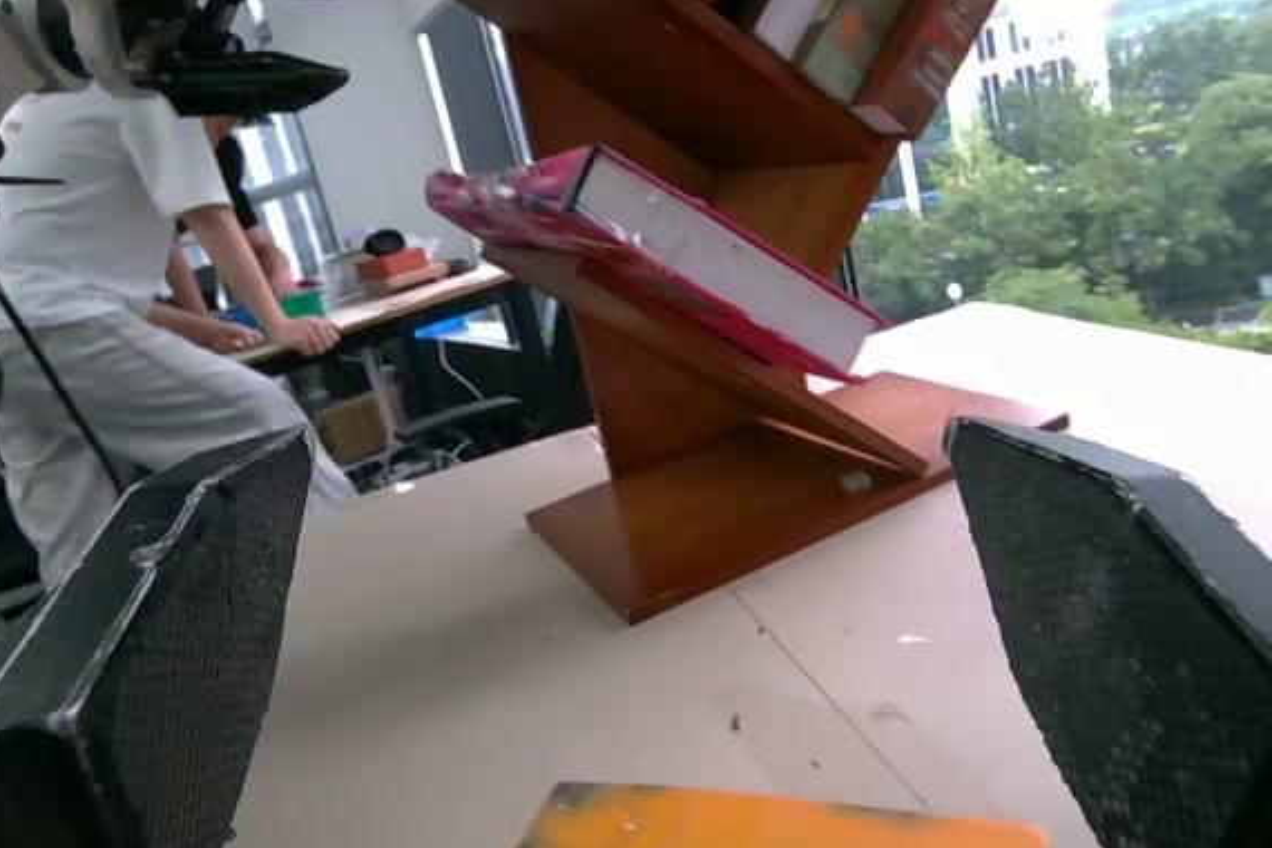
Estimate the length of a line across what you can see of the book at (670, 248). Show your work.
Real size ≈ 17.4 cm
Endpoints: (493, 172), (868, 333)
Apparent size = √((868 − 493)² + (333 − 172)²) = 408 px
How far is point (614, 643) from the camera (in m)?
0.41
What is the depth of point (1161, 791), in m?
0.07
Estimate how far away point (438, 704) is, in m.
0.41
